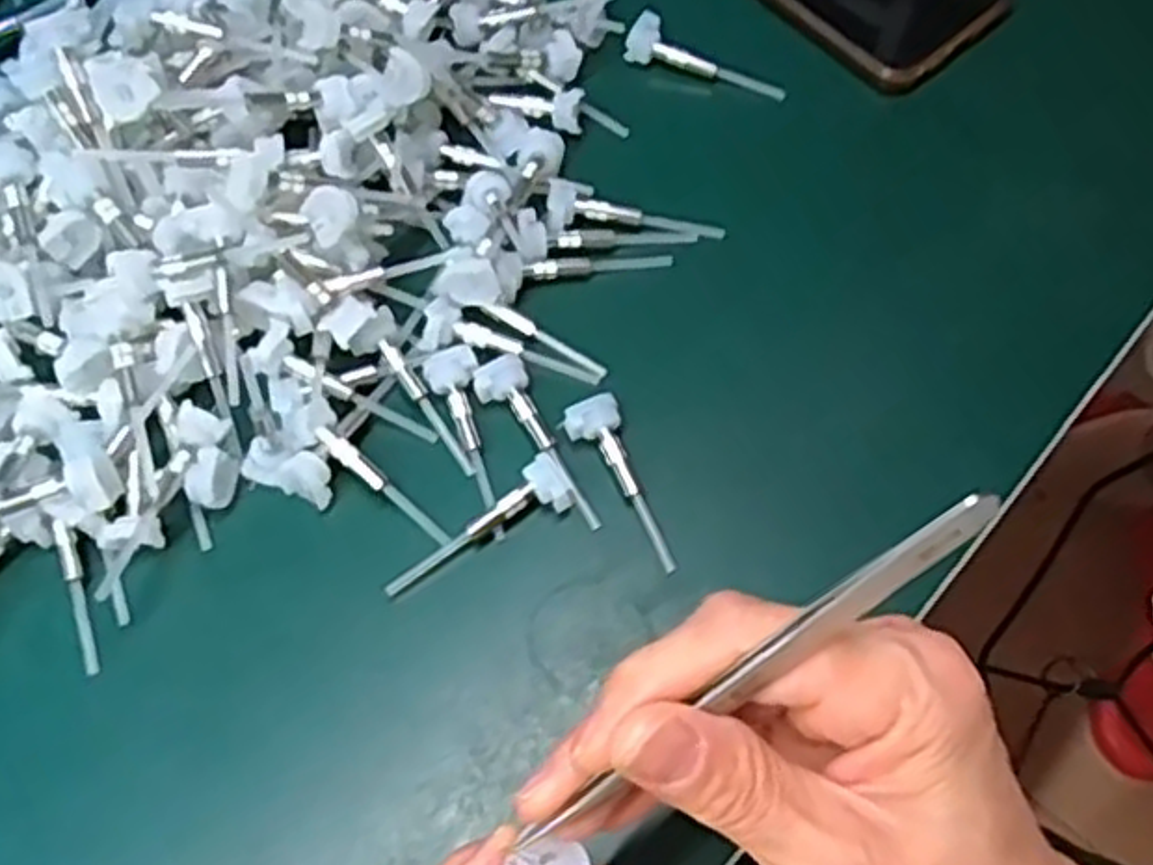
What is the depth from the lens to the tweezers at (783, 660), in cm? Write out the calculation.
Edges: (517, 845), (995, 496)
Real size across the view ≈ 12.3 cm
Size in the image = √((995 - 517)² + (845 - 496)²) = 592 px
Focal length ≈ 1120 px
Distance from the camera = focal length × real size / size in the image = 1120 × 12.3 / 592 = 23.3 cm
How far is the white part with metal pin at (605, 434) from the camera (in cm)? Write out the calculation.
Edges: (600, 392), (665, 573)
Real size across the view ≈ 6.3 cm
Size in the image = √((665 - 600)² + (573 - 392)²) = 192 px
Distance from the camera = focal length × real size / size in the image = 1120 × 6.3 / 192 = 36.8 cm
